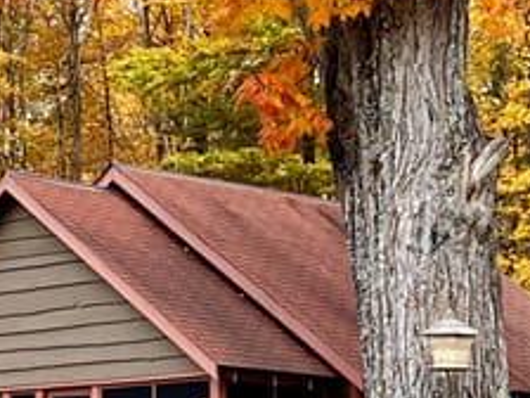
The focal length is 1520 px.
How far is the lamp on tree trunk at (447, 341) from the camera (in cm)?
779.7
